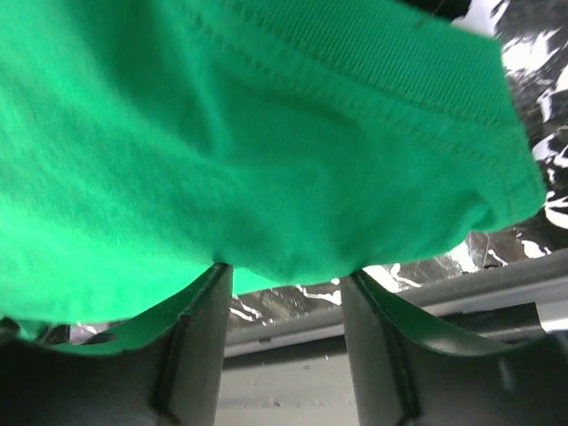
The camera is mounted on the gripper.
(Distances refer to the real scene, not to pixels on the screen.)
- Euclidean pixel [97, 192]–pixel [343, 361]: 17.2 centimeters
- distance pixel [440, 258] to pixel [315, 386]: 16.4 centimeters
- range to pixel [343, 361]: 22.6 centimeters
